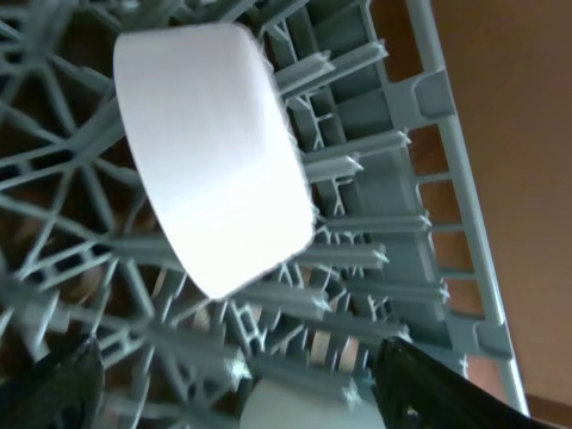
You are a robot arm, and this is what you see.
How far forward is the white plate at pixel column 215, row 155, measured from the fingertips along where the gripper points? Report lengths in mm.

50 mm

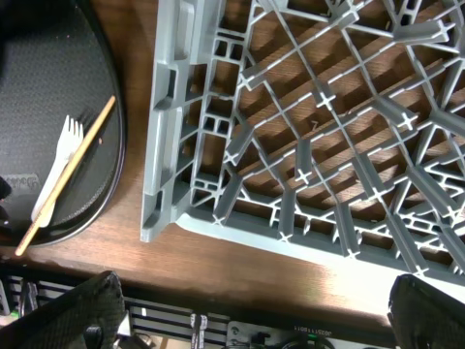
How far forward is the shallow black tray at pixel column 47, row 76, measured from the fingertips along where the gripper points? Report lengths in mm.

254 mm

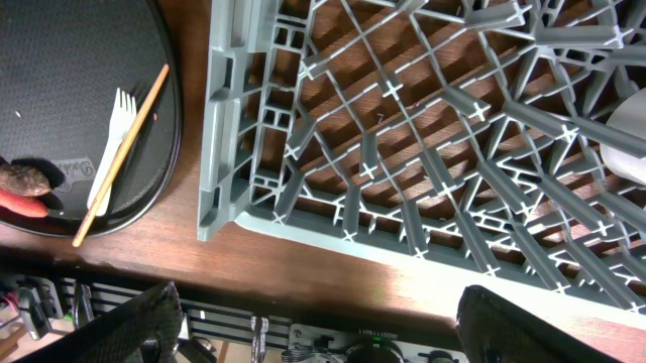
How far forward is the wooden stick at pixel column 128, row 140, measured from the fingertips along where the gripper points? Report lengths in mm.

236 mm

